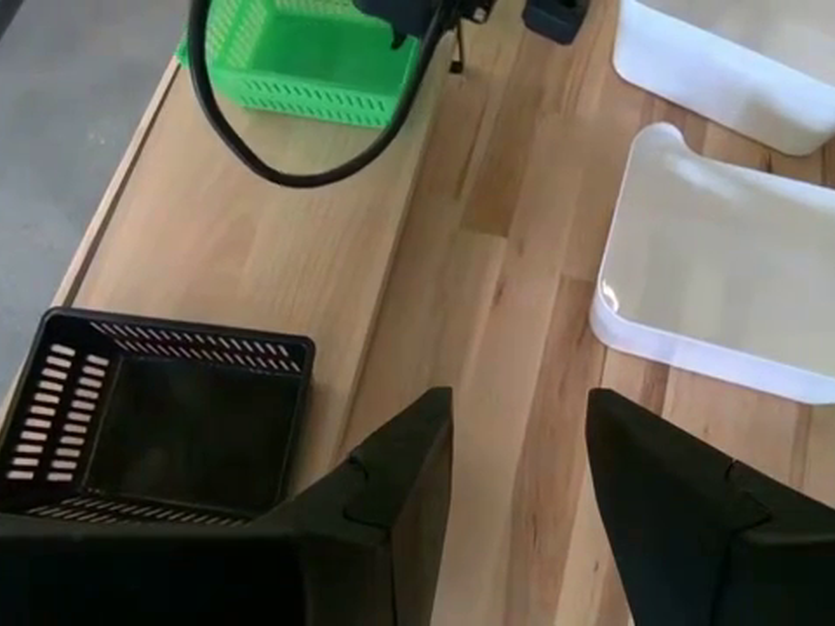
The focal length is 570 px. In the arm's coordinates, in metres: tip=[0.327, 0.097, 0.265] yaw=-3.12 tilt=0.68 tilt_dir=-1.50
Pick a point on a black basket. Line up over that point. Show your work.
Black basket: pixel (153, 418)
Spot straight below the gripper: (512, 484)
Offset right in the picture ≈ -0.229 m
Offset up in the picture ≈ 0.038 m
Picture right, in the arm's axes = (cos(yaw), sin(yaw)) = (cos(-3.12), sin(-3.12)) = (-1.000, -0.022)
Picture up, in the arm's axes = (-sin(yaw), cos(yaw)) = (0.022, -1.000)
Move = offset right · picture right + offset up · picture up = -0.229 · (-1.000, -0.022) + 0.038 · (0.022, -1.000) = (0.230, -0.033) m
New position = tip + move = (0.327, 0.097) + (0.230, -0.033) = (0.557, 0.064) m
Distance to move = √(0.230² + (-0.033)²) = 0.232 m
Lined up before the move (within 0.02 m)? 0.232 ≥ 0.02, so no
